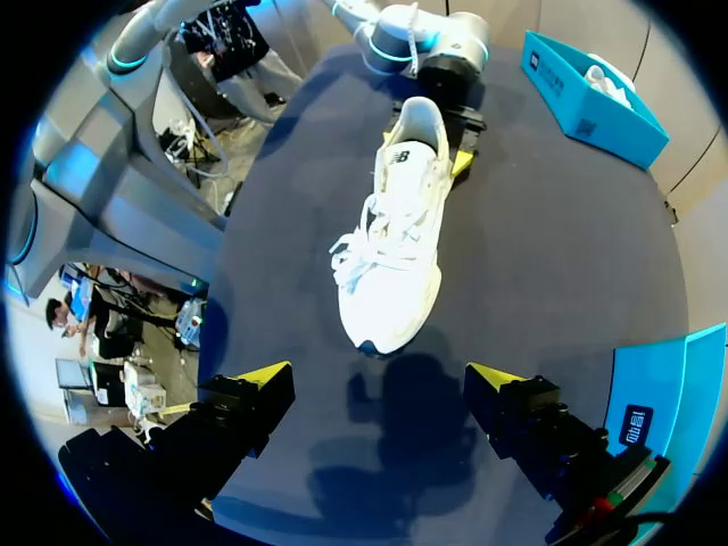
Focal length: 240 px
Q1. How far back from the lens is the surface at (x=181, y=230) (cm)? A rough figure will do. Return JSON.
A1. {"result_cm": 48}

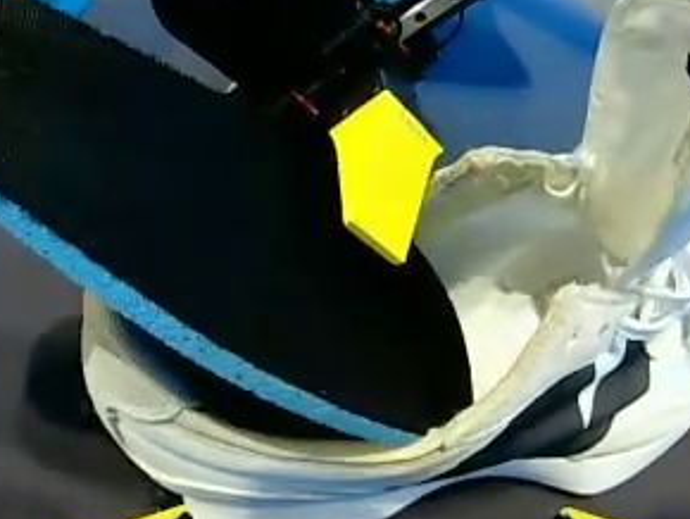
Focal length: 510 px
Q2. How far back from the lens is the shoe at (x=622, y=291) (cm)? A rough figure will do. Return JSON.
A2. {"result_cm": 11}

